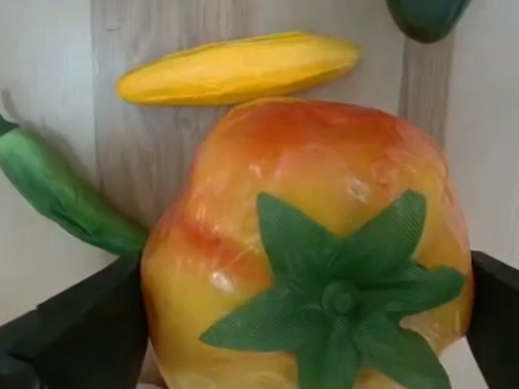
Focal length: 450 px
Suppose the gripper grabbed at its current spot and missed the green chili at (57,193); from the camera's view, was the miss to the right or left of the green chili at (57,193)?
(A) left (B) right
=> (B) right
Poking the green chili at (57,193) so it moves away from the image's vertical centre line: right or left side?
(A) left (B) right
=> (B) right
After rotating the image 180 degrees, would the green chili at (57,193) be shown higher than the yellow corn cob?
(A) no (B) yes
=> (B) yes
